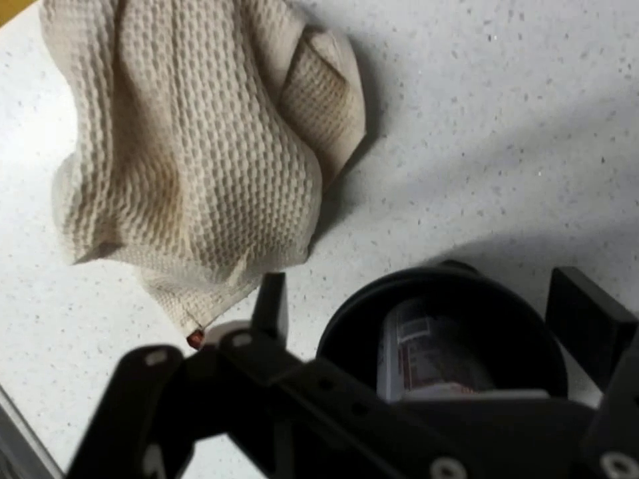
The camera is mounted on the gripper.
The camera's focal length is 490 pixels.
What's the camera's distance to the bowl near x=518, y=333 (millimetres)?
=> 225
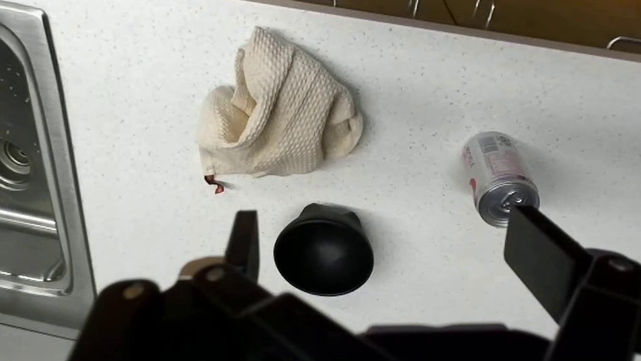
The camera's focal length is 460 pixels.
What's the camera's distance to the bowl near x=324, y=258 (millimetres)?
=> 595
